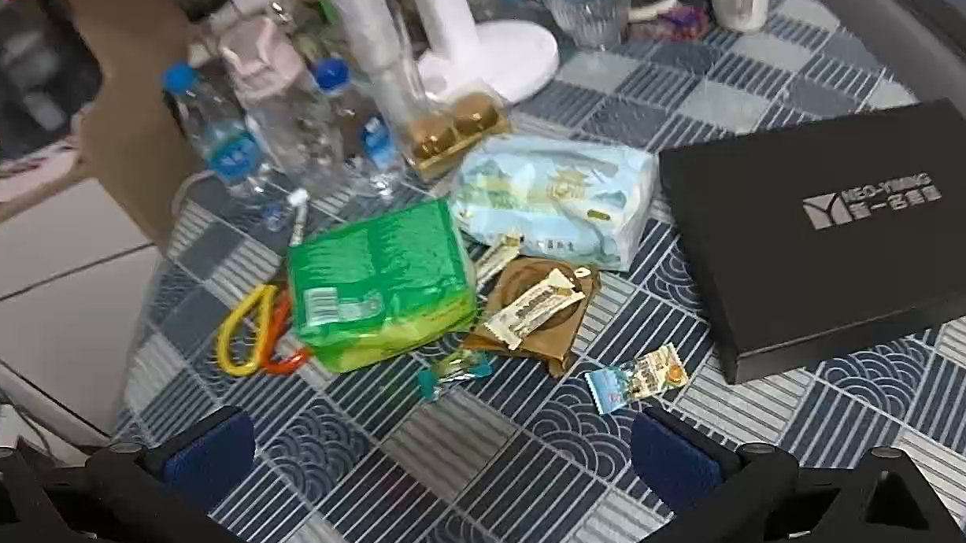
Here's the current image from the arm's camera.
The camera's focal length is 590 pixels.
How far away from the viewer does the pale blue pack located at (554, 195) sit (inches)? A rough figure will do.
I'd say 17 inches.
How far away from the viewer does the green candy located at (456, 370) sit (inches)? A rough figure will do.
I'd say 16 inches.
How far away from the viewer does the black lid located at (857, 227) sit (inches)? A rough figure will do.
I'd say 14 inches.
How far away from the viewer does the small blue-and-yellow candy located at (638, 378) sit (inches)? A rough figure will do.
I'd say 15 inches.
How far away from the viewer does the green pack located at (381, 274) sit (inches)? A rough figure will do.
I'd say 17 inches.
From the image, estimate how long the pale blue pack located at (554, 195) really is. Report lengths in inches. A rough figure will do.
I make the pale blue pack located at (554, 195) about 6 inches.
